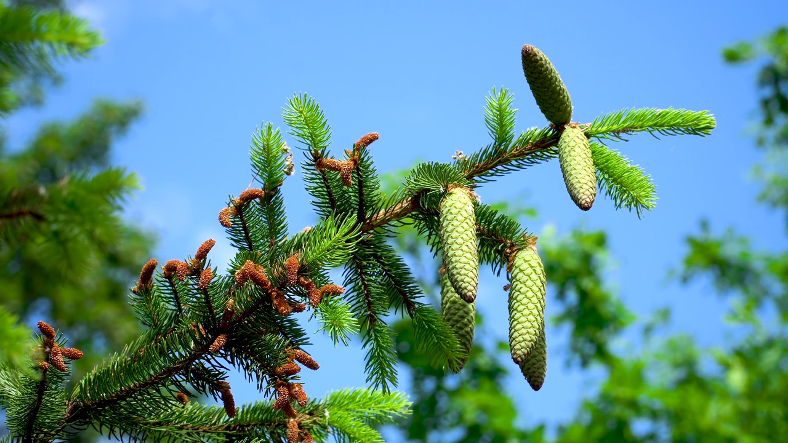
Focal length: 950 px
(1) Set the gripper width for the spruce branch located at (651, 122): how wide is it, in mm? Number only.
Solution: 23
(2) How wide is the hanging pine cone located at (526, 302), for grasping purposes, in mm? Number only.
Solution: 27
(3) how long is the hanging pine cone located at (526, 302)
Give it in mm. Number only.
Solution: 96
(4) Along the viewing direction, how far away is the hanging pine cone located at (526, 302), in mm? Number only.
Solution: 775
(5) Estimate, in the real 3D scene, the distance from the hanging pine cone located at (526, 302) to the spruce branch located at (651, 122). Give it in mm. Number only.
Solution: 224
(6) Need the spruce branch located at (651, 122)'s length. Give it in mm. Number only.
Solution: 121
